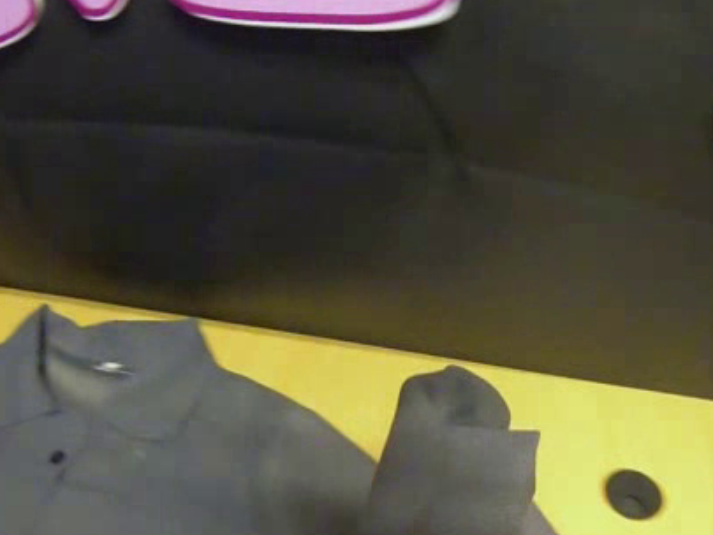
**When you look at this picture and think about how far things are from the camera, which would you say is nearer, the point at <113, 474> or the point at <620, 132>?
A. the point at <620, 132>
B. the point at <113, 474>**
A

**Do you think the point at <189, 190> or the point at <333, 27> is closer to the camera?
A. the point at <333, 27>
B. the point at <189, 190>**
A

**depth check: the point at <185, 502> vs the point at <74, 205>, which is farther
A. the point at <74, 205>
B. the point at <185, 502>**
A

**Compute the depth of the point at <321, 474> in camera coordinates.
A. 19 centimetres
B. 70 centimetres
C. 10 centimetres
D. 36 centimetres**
D

